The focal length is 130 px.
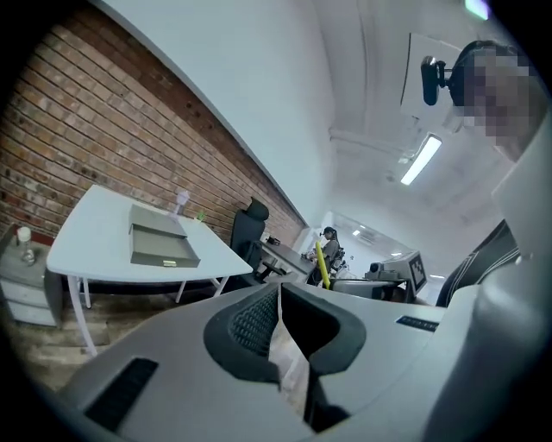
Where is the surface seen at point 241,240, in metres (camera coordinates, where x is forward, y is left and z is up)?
(1.059, 0.298, -0.169)

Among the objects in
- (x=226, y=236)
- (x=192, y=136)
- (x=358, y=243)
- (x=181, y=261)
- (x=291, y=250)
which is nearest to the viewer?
(x=181, y=261)

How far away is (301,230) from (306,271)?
1942 millimetres

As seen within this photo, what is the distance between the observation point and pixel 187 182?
740mm

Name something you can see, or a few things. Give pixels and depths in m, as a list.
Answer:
- box (159, 244): 0.344 m

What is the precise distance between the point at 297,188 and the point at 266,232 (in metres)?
0.775

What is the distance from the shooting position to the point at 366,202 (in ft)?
9.816

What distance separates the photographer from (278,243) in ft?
6.676

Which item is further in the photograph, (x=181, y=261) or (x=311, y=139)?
(x=311, y=139)

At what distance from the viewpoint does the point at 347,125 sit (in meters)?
1.808

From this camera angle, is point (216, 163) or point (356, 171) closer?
point (216, 163)

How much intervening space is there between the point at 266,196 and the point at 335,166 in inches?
93.14

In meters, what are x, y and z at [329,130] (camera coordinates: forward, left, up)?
(1.790, -0.866, 1.461)

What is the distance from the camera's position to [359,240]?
4.077 meters

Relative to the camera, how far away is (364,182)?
2908mm

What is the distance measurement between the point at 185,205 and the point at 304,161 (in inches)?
56.82

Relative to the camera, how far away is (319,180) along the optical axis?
2.341 metres

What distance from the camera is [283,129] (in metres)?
1.028
